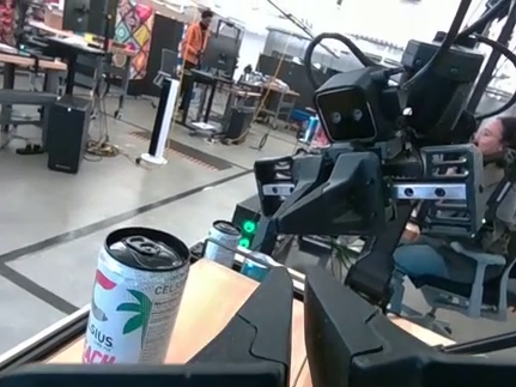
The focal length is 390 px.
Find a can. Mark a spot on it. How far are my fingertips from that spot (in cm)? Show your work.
Where the fingertips would meet: pixel (293, 287), depth ≈ 11.0 cm
Can: pixel (141, 271), depth ≈ 22.7 cm
Forward = object depth - fingertip depth = 22.7 - 11.0 = 11.7 cm
Right of the fingertips ≈ -7.8 cm
Down from the fingertips ≈ 1.1 cm
Straight-line distance = √(forward² + right² + down²) = √(11.7² + (-7.8)² + 1.1²) = 14.1 cm
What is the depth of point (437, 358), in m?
0.039
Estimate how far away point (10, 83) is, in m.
3.318
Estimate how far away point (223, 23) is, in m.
5.300
